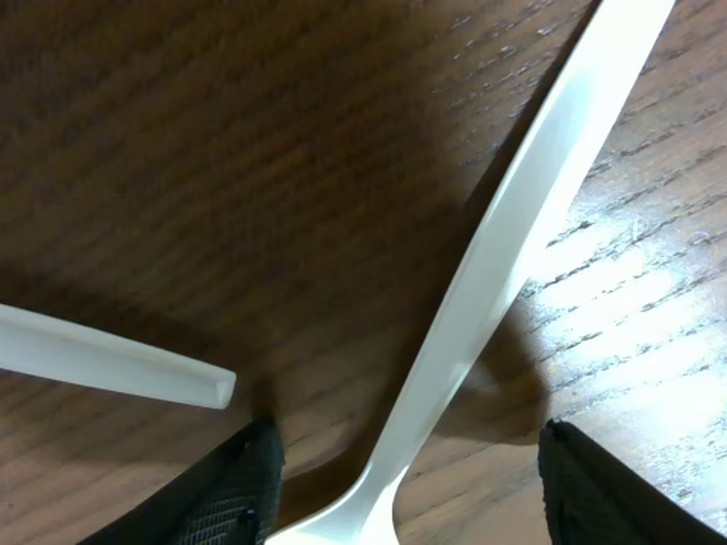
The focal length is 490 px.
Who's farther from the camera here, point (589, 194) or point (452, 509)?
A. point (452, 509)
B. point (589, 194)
A.
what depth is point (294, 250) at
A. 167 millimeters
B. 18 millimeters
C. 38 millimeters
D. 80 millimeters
D.
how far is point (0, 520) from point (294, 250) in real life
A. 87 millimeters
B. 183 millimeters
A.
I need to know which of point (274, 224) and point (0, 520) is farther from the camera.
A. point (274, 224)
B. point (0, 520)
B.
